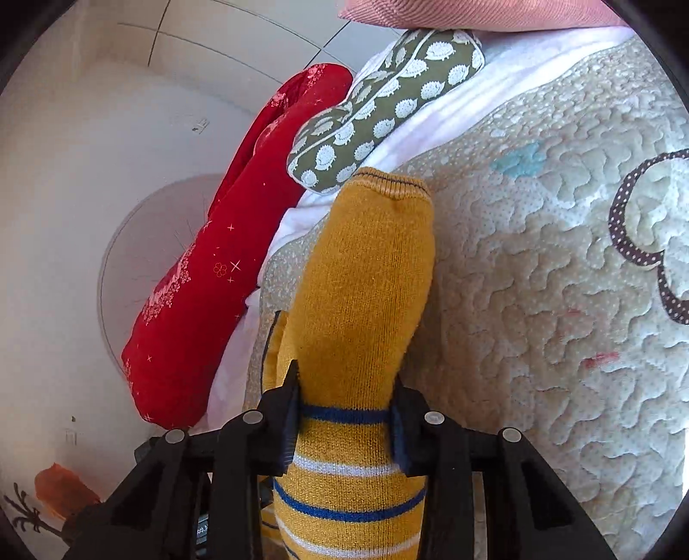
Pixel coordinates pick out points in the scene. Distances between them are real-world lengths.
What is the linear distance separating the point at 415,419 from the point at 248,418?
5.2 centimetres

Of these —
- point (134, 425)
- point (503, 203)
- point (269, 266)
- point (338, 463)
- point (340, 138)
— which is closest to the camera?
point (338, 463)

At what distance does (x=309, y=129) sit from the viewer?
16.40 inches

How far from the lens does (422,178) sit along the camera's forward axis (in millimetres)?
255

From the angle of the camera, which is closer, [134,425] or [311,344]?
[311,344]

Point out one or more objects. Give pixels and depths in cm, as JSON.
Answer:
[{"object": "red cushion", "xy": [207, 280], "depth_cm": 55.4}, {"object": "quilted bedspread", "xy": [538, 280], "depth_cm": 13.3}, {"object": "green patterned pillow", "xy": [383, 112], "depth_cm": 32.0}]

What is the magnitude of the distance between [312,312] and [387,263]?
0.131 feet

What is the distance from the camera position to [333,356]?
0.345 ft

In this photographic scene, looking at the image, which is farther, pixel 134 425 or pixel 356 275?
pixel 134 425

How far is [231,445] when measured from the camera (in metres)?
0.061

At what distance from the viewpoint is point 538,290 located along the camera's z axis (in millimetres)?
131

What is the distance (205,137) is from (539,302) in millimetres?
2119

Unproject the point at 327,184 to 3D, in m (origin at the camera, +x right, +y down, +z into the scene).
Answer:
(-0.021, -0.191, 0.421)

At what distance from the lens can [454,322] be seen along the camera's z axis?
172mm

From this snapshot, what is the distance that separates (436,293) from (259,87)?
2202mm

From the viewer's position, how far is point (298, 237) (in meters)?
0.449

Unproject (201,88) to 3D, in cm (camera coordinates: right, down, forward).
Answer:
(-114.9, -173.3, 146.2)

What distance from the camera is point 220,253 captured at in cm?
55.2
